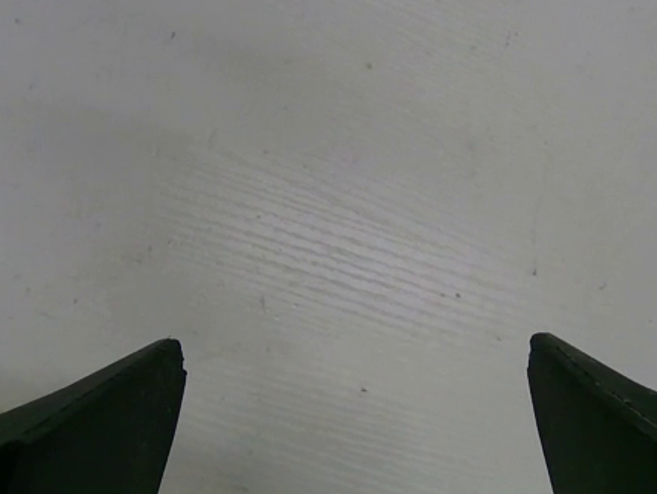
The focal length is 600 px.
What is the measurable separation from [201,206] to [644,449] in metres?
0.20

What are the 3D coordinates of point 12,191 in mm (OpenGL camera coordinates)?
(-122, 21, -242)

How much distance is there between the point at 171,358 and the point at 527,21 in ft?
0.82

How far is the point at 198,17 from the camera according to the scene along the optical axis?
26.8 cm

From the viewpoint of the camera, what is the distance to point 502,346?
0.872 ft

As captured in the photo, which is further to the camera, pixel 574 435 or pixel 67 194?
pixel 67 194

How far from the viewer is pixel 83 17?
25.9 centimetres

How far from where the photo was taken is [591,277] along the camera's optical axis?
0.28 metres

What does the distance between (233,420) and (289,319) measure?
0.05m

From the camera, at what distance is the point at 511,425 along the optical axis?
260 mm

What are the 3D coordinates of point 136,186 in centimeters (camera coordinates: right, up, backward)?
(-7.8, 2.4, -25.1)

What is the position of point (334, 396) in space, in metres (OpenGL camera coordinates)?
(0.003, -0.063, -0.249)

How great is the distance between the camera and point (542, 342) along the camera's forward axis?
0.13 meters

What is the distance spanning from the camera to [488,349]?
0.26m

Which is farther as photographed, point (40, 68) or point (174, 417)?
point (40, 68)

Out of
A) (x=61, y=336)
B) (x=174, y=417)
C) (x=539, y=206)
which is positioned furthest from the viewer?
(x=539, y=206)

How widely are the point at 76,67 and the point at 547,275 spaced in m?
0.23

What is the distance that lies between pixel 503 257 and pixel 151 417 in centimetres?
19.0

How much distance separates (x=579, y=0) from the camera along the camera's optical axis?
30.6 cm

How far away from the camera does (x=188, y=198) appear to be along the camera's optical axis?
0.25 m

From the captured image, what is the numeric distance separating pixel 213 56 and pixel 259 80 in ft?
0.07

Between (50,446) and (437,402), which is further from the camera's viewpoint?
(437,402)

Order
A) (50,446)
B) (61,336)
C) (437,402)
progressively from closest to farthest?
(50,446) < (61,336) < (437,402)
